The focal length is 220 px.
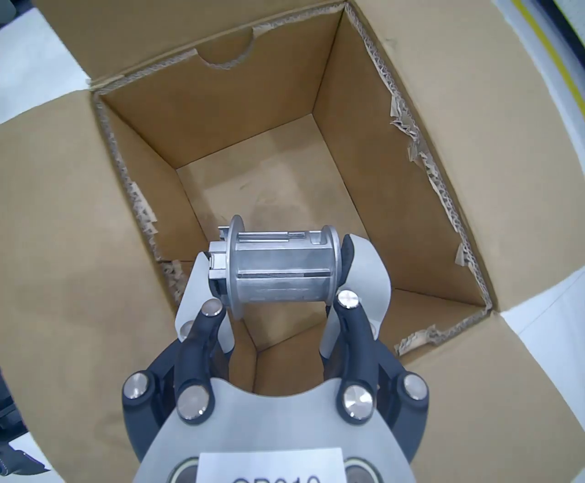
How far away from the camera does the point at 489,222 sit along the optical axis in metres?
0.172

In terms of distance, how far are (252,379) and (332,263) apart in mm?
202

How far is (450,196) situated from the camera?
17.4cm

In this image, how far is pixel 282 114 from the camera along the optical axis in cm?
29.4

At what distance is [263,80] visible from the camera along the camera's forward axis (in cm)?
22.2

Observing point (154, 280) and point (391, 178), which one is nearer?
point (154, 280)

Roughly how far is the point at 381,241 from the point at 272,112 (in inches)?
8.74

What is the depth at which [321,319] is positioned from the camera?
1.026 ft

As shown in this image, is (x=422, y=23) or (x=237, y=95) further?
(x=237, y=95)

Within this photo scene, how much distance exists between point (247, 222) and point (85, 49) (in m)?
0.222

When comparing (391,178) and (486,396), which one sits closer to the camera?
(486,396)

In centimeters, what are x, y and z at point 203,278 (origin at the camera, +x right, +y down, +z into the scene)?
(-3.8, 1.9, 10.1)

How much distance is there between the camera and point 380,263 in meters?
0.097

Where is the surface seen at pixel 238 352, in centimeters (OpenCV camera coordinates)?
(-5.2, 12.2, 23.5)

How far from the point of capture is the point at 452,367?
0.155m

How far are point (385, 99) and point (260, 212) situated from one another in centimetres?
19.6

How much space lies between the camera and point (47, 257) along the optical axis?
141 millimetres
